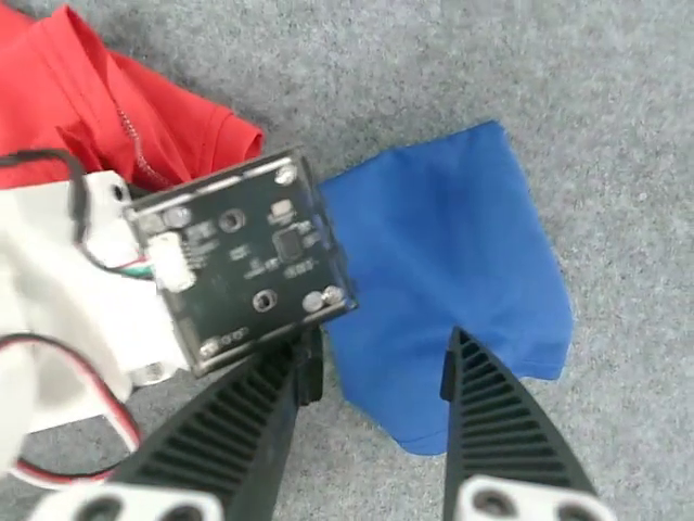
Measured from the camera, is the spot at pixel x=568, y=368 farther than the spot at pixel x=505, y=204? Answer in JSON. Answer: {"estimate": true}
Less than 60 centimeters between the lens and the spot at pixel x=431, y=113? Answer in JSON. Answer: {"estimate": true}
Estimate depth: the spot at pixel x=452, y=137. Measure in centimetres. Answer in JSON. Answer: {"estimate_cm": 28.6}
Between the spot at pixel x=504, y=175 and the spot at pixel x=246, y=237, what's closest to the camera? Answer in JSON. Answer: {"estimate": "spot at pixel x=246, y=237"}
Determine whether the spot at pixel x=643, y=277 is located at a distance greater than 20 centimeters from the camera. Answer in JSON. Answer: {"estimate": true}
